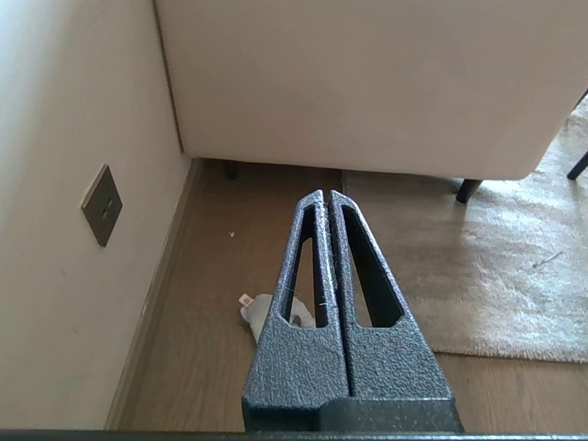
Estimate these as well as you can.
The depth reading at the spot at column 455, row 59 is seventy-six centimetres.
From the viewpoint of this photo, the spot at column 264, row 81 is eighty centimetres away.
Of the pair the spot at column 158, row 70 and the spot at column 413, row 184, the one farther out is the spot at column 413, row 184.
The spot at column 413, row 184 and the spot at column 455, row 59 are forty-four centimetres apart.
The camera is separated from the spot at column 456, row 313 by eighty-eight centimetres.
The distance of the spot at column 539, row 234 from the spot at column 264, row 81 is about eighty-two centimetres.
